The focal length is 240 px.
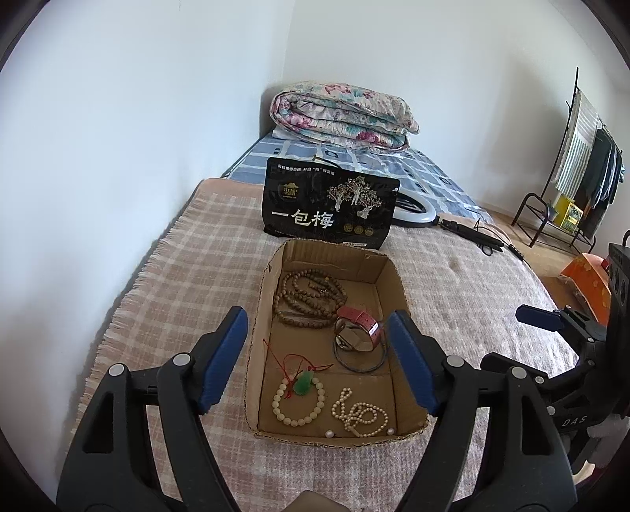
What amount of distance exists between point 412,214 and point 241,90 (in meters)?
0.685

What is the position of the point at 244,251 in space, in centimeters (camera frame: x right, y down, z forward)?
(-12.3, 0.6, 40.7)

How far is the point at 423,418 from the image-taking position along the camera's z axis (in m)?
0.173

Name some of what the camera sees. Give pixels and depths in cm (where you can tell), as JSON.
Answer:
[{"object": "clothes rack", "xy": [571, 169]}, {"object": "red-strap watch", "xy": [360, 323], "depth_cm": 25.6}, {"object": "black snack bag", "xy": [329, 203], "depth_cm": 42.9}, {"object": "pearl strand", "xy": [360, 416]}, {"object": "dark bangle", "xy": [356, 364]}, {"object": "shallow cardboard box", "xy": [394, 284], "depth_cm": 32.7}]

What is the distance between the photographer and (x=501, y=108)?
1272mm

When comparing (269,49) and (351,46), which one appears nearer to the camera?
(269,49)

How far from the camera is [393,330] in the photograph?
4.16 inches

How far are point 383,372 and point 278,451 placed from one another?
159mm

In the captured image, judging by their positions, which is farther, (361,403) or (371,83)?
(371,83)

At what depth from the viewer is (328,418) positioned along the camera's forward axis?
213 millimetres

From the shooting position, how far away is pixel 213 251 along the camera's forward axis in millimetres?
393

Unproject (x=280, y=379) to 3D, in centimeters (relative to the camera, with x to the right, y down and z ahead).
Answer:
(-4.0, 14.8, 24.2)

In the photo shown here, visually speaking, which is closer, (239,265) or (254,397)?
(254,397)

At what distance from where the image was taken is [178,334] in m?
0.261

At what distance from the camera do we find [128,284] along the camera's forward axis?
12.13 inches

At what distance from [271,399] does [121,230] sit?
12.61 inches

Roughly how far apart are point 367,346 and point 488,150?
2.059 metres

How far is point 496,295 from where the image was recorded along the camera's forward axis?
1.343 feet
